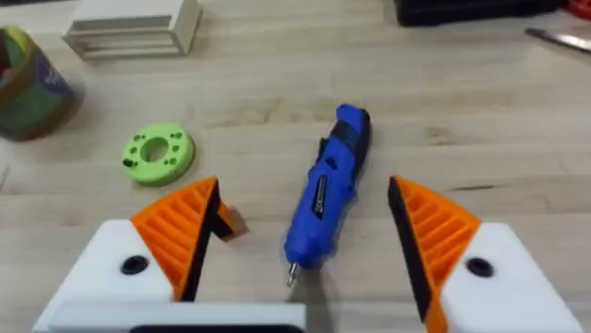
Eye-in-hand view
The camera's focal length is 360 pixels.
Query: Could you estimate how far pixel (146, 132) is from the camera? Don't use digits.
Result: Nineteen inches.
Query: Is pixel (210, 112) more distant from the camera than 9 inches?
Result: Yes.
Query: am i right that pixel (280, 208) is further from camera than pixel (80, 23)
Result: No.
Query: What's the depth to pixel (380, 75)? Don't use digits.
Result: Twenty inches.
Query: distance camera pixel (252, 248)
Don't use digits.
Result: Sixteen inches.
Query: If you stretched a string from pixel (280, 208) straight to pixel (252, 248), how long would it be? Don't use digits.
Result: Two inches.
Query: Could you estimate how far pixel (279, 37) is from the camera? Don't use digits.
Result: Twenty-two inches.
